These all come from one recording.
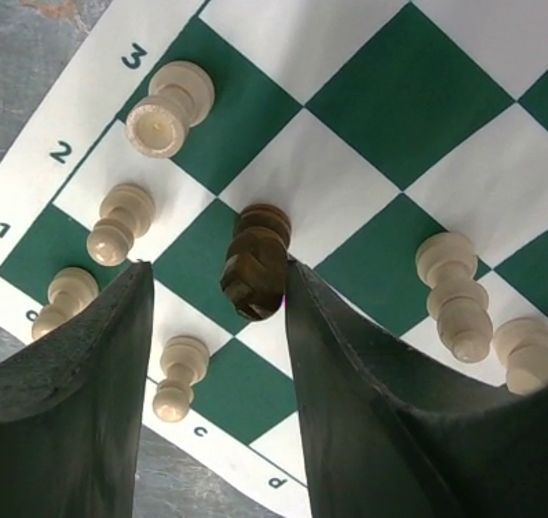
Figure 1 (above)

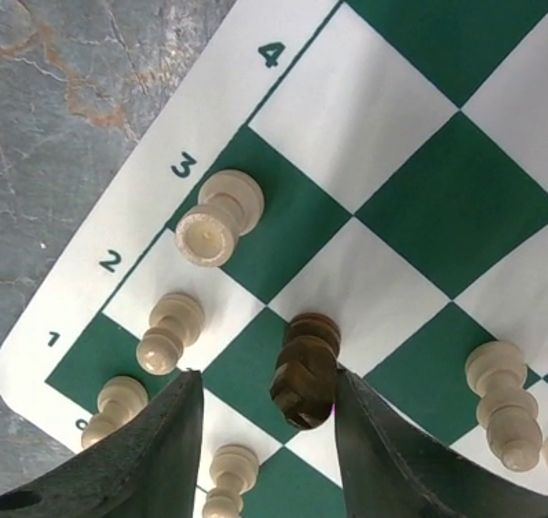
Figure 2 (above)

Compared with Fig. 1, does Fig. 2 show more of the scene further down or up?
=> up
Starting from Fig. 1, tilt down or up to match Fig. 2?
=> up
